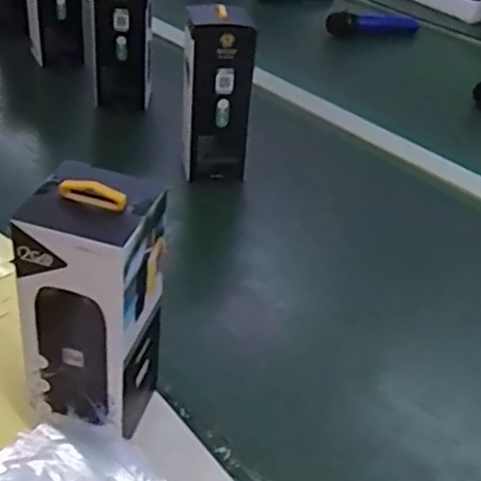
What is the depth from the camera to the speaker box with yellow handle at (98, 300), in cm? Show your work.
Edge pixels: (89, 164), (77, 420)
Actual size across the view ~ 17.8 cm
Apparent size = sqrt((89 - 77)**2 + (420 - 164)**2) = 256 px
Focal length ~ 660 px
Depth = focal length * actual size / apparent size = 660 * 17.8 / 256 = 45.9 cm
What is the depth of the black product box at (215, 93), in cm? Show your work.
Edge pixels: (221, 4), (217, 180)
Actual size across the view ~ 21.7 cm
Apparent size = sqrt((221 - 217)**2 + (180 - 4)**2) = 176 px
Depth = focal length * actual size / apparent size = 660 * 21.7 / 176 = 81.4 cm
